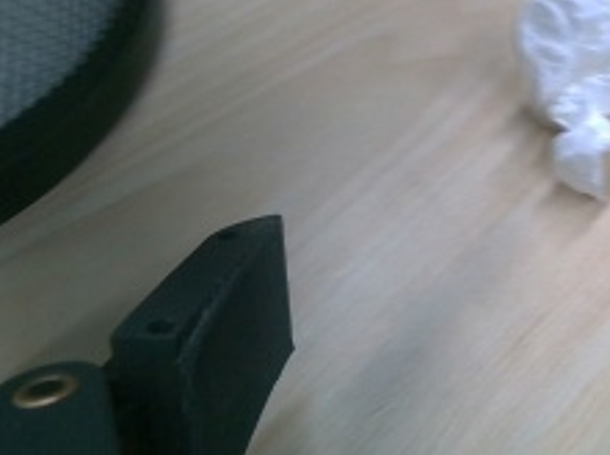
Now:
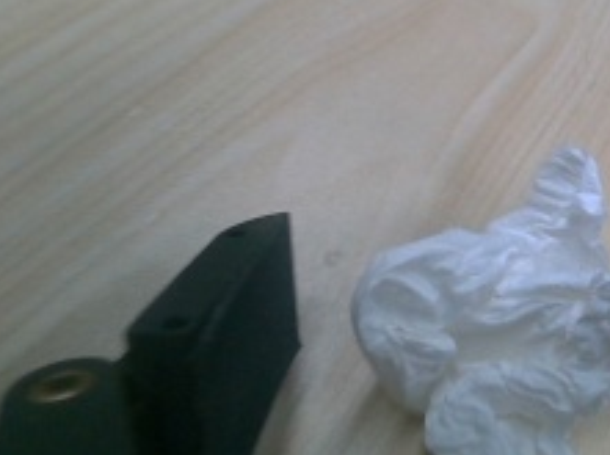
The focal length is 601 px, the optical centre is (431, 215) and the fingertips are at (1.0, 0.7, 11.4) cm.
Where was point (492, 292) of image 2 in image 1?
[597, 27]
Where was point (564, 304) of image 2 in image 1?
out of view
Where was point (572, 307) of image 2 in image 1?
out of view
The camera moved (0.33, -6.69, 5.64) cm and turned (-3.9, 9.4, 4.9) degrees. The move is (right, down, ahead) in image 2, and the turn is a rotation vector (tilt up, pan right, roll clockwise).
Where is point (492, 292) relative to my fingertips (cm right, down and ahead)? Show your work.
In image 1: (597, 27)
Lens distortion: small
With the camera's turn undone = (597, 27) rotated by (3.9, -9.4, -4.9) degrees = (479, -22)
Disparity in y = -22 - 292 = -314 px
Pixels from centre = -22 - 215 = -237 px
Depth = (focal length * move down - pixels from centre * move ahead) / disparity = (601 * (-6.69) - (-237) * 5.64) / (-314) = (-4020.69 - (-1336.68)) / (-314) = -2684.01 / (-314) = 8.5 cm
Right of the camera = (x - centre x) * depth / focal length = (492 - 431) * 8.5 / 601 = 0.9 cm
Down from the camera = (y - centre y) * depth / focal length = (292 - 215) * 8.5 / 601 = 1.1 cm
Offset = (right, down, depth) - fingertips = (0.9, 1.1, 8.5) - (1.0, 0.7, 11.4) = (-0.1, 0.4, -2.9) cm
Between the fingers? maybe
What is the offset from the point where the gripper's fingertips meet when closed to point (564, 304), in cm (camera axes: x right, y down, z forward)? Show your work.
In image 1: out of view, so can't triangulate
Estimated depth ≈ 8.8 cm
Right of the camera = (x - centre x) * depth / focal length = (564 - 431) * 8.8 / 601 = 1.9 cm
Down from the camera = (y - centre y) * depth / focal length = (304 - 215) * 8.8 / 601 = 1.3 cm
Offset = (right, down, depth) - fingertips = (1.9, 1.3, 8.8) - (1.0, 0.7, 11.4) = (0.9, 0.6, -2.6) cm
Between the fingers? maybe
